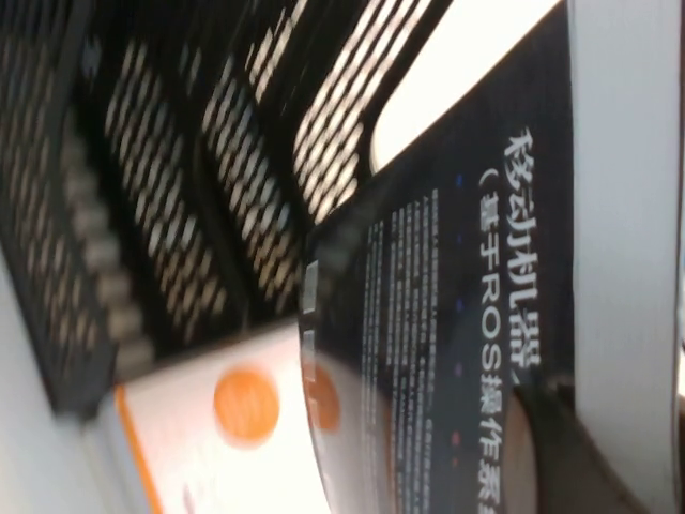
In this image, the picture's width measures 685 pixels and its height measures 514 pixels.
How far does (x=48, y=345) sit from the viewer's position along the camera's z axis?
1.379 feet

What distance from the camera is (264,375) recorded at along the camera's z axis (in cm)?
47.7

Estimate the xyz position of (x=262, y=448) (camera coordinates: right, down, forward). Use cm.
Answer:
(-5.3, 12.8, 45.4)

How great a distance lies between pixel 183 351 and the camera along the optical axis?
445 millimetres

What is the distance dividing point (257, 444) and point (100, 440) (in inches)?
4.07

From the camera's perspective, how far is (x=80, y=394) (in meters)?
0.409

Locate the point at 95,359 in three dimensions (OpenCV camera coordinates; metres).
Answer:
(-0.149, 0.057, 0.399)

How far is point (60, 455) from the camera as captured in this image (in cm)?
41.9

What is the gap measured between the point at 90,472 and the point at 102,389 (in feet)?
0.205

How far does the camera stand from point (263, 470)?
0.448 meters

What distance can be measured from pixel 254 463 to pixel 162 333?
0.109 metres

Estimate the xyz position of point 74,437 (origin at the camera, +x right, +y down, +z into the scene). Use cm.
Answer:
(-17.3, 11.3, 42.8)

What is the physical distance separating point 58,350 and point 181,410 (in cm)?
8.7

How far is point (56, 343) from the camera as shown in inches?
16.37

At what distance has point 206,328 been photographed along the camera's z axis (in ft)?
1.512

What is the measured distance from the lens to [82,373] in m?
0.405

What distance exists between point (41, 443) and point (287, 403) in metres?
0.165
